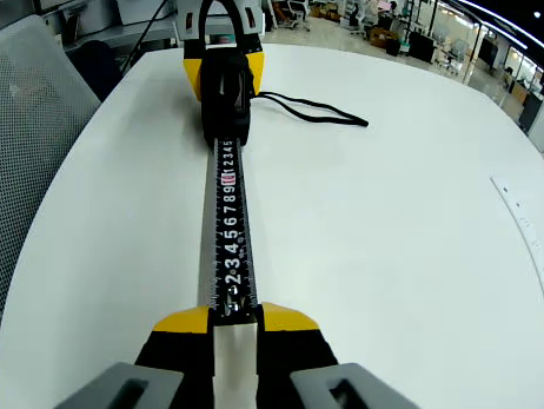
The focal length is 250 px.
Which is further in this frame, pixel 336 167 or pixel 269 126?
pixel 269 126

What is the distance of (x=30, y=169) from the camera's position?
18.3cm

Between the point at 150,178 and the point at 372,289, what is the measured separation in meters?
0.21

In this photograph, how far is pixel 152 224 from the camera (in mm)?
177

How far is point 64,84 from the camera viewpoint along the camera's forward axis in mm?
226

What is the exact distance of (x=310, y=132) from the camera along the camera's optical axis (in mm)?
273

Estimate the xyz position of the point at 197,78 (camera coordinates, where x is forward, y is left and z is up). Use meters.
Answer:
(0.225, 0.075, 0.131)

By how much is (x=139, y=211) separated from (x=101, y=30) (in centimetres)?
137.1

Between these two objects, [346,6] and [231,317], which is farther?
[346,6]

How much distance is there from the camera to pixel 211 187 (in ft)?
0.68

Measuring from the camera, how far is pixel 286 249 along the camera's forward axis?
7.05 inches

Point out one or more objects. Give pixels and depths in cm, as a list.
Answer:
- blade (231,217): 16.0 cm

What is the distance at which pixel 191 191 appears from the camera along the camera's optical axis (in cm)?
20.2

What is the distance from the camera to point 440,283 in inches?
6.66

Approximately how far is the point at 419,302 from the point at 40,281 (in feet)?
0.98

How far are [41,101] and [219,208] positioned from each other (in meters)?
0.29

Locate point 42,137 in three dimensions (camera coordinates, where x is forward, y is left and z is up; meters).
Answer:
(0.202, 0.281, 0.080)

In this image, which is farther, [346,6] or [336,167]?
[346,6]
